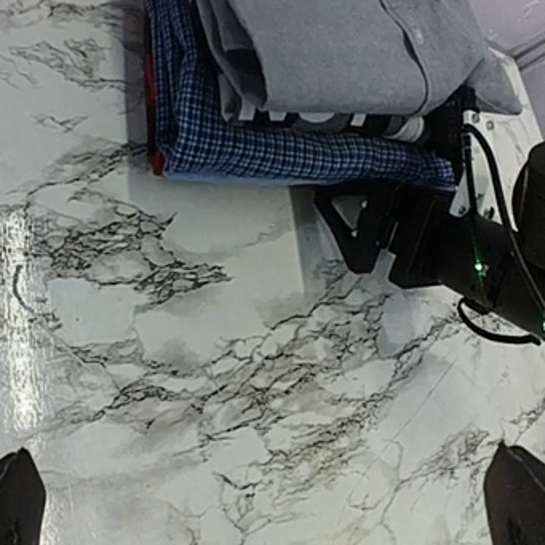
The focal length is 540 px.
How far off is the grey cloth at (330, 10) from the fingertips in each gripper direction, in metres? Positive means left and up and forward.
(-0.040, 0.068, 0.262)
Can you confirm the blue checked shirt at (202, 146) lies to the right of the end effector? Write 1 for yes and 0 for no.
0
gripper pushed 0.1 m where it points... still short of the blue checked shirt at (202, 146)? Write 1 for yes and 0 for no.
1
